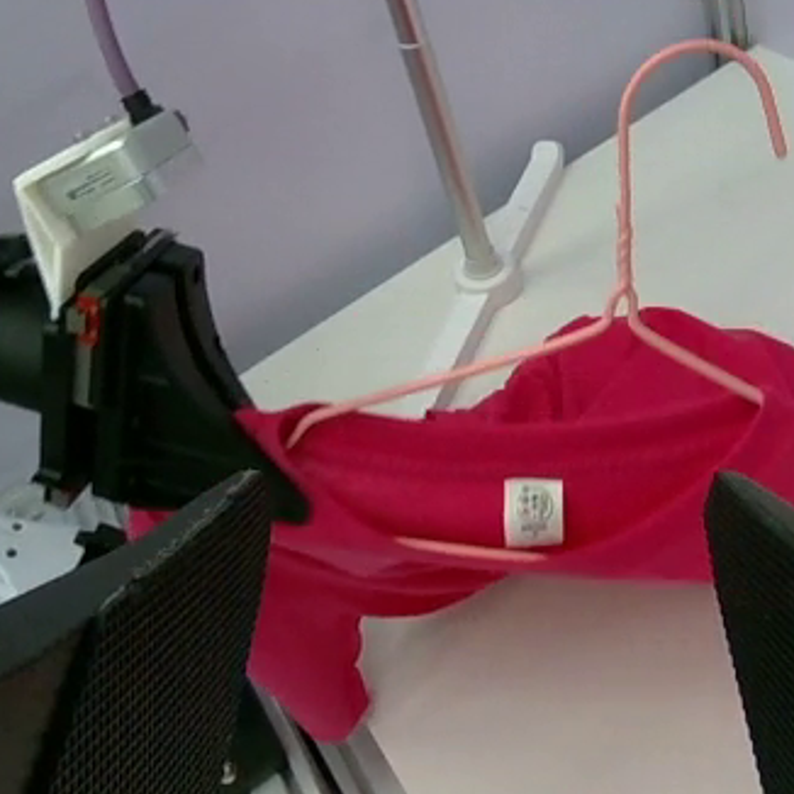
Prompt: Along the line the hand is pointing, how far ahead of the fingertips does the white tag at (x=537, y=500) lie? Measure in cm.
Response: The white tag at (x=537, y=500): 13.0 cm.

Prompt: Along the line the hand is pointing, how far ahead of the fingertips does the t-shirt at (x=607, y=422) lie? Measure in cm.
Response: The t-shirt at (x=607, y=422): 15.1 cm.

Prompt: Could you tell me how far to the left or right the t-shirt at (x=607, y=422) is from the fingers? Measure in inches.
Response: Best guess: 1.9 in right.

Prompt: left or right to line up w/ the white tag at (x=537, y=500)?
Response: Right, no doubt.

